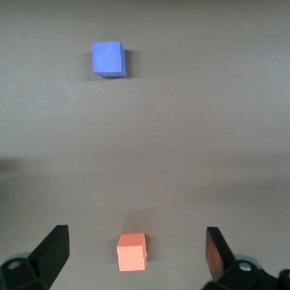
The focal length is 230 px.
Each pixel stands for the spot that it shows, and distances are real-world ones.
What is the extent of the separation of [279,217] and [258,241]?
3.15 inches

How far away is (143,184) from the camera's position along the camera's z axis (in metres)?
0.58

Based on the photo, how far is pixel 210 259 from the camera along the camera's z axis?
13.3 centimetres

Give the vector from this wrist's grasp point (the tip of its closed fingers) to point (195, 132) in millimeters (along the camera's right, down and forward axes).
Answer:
(124, -91, 385)

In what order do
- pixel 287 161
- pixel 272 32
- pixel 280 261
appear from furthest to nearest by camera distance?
pixel 280 261
pixel 287 161
pixel 272 32

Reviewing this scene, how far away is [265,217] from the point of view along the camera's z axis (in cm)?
56.6

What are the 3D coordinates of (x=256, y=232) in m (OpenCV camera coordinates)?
(0.281, 0.220, 0.573)

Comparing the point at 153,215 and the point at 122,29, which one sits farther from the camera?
the point at 153,215

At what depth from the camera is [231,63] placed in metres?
0.52

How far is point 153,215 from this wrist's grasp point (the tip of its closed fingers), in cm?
43.8

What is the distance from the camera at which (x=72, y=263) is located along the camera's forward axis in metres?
0.62

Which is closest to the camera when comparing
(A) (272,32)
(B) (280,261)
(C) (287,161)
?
(A) (272,32)

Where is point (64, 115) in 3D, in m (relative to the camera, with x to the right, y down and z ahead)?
(-0.192, -0.071, 0.565)

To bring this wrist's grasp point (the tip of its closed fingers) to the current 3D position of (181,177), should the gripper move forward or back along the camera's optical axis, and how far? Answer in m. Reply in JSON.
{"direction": "forward", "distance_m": 0.403}

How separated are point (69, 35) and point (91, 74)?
101mm

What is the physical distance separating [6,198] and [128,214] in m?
0.31

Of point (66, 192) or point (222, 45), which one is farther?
point (66, 192)

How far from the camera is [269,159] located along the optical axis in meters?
0.55

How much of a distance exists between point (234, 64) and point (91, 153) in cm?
39.4

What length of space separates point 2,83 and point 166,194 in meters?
0.47

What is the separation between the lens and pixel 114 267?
2.015ft

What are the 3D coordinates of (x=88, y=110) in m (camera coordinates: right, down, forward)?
(-0.133, -0.082, 0.559)

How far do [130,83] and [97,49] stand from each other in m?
0.10

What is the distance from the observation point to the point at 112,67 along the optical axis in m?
0.48

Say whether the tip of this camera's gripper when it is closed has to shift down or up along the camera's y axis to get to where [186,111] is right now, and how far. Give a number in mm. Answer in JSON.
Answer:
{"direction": "up", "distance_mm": 140}

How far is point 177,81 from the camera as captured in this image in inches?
21.06
